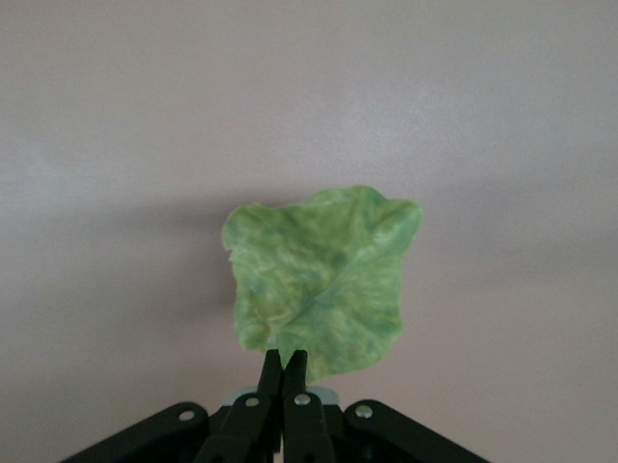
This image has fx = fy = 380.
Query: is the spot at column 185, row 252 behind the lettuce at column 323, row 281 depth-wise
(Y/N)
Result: Y
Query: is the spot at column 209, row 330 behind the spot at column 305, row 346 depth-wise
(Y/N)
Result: Y
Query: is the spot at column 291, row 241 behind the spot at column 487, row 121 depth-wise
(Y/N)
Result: N
